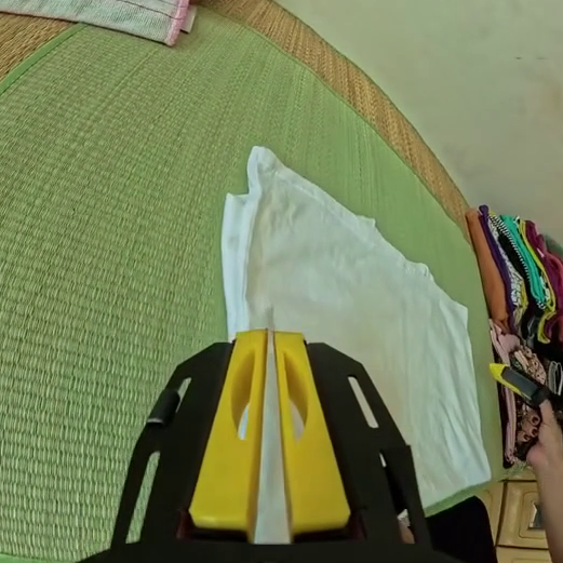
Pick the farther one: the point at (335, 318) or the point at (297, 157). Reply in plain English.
Between the point at (335, 318) and the point at (297, 157), the greater distance from the camera belongs to the point at (297, 157).
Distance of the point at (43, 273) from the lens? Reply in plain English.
Looking through the camera, the point at (43, 273) is about 22 cm away.
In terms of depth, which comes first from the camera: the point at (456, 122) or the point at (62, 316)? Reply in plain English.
In this photo, of the point at (456, 122) and the point at (62, 316), the one closer to the camera is the point at (62, 316).
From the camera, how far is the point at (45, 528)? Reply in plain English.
The distance between the lens and the point at (45, 528) is 14 cm.
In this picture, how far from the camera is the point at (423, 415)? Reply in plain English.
Measured from the camera, the point at (423, 415) is 52 cm away.
